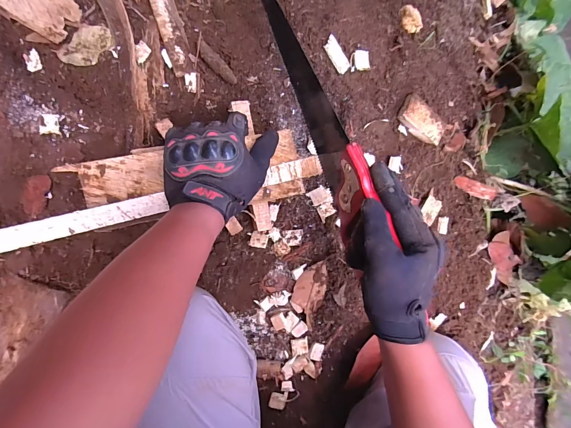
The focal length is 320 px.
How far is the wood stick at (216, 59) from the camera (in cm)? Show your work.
Edges: (199, 43), (236, 83)
Real size: about 8.1 cm
Apparent size = sqrt((236 - 199)^2 + (83 - 43)^2) = 54 px
Depth = focal length * real size / apparent size = 320 * 8.1 / 54 = 48.0 cm
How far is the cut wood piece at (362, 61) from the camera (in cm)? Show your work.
Edges: (361, 49), (362, 71)
Real size: about 3.6 cm
Apparent size = sqrt((362 - 361)^2 + (71 - 49)^2) = 22 px
Depth = focal length * real size / apparent size = 320 * 3.6 / 22 = 52.4 cm
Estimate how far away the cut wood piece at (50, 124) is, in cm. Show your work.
Edges: (38, 126), (60, 126)
Real size: about 2.9 cm
Apparent size = 60 - 38 = 22 px
Depth = focal length * real size / apparent size = 320 * 2.9 / 22 = 42.2 cm
